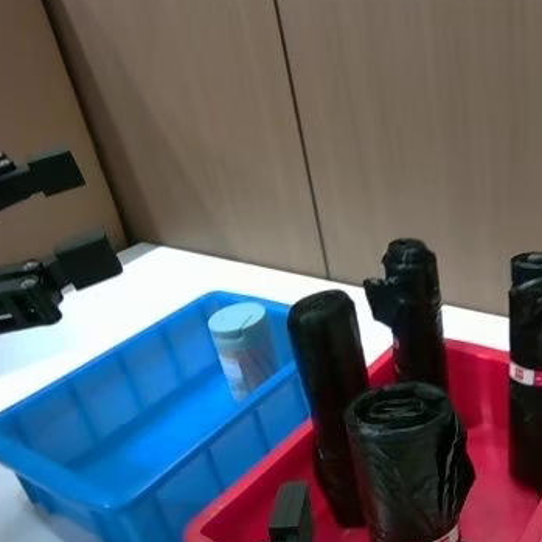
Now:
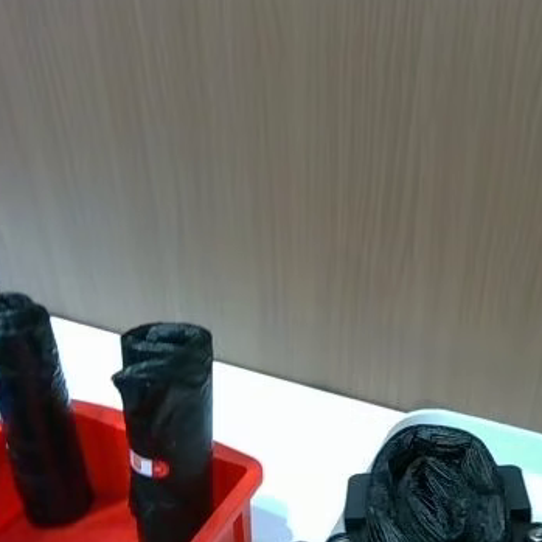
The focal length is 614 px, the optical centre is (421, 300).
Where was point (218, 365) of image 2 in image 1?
hidden
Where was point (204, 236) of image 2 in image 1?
[515, 203]
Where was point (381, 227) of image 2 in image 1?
out of view
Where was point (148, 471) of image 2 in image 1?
[529, 381]
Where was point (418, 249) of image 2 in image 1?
out of view
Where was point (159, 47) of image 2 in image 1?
[484, 36]
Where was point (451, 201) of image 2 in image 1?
out of view
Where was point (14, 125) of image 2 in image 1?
[353, 126]
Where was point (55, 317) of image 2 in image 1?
hidden
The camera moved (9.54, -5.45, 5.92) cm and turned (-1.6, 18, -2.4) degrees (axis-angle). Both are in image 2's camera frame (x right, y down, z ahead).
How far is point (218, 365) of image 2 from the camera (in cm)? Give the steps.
Match in image 1: hidden, so can't triangulate
Depth by eye ≈ 58.3 cm
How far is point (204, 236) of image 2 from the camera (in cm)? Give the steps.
Match in image 1: (515, 203)
Lens distortion: small
With the camera's turn undone = (515, 203) rotated by (1.6, -18, 2.4) degrees = (325, 185)
Parallax in x = 325 − 204 = 121 px
Pixels from centre = 325 − 421 = -96 px
Depth = (focal length × move right − pixels from centre × move ahead) ÷ parallax = (614 × 9.54 − (-96) × 5.92) ÷ 121 = (5857.56 − (-568.32)) ÷ 121 = 6425.88 ÷ 121 = 53.1 cm
